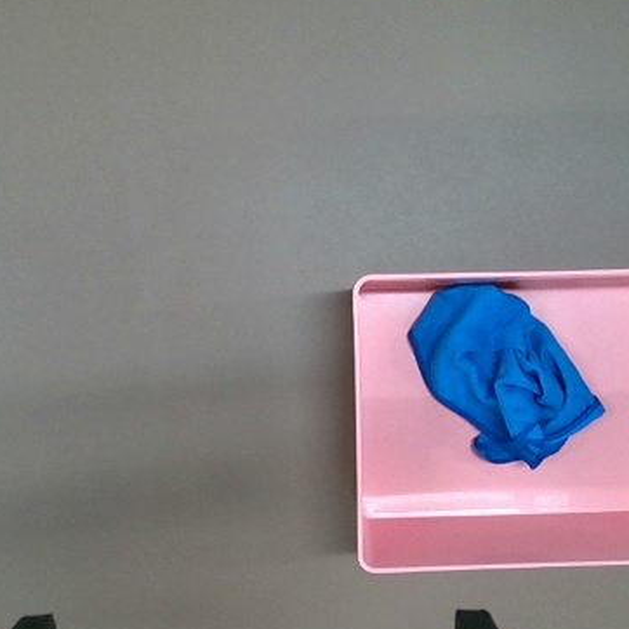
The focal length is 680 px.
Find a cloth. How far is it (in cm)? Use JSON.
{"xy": [492, 360], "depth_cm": 58.9}
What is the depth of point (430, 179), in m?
0.598
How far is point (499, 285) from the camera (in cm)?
60.9
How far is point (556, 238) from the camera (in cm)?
60.5
